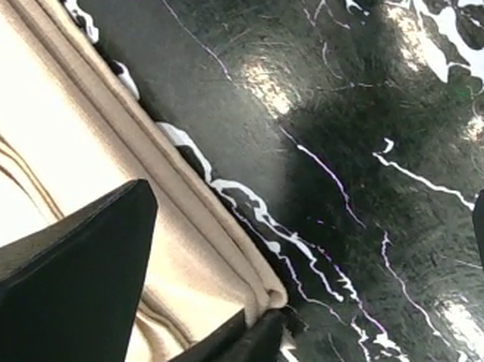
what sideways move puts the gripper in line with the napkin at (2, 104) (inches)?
6.1 in left
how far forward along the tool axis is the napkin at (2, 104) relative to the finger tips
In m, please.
about 0.112 m
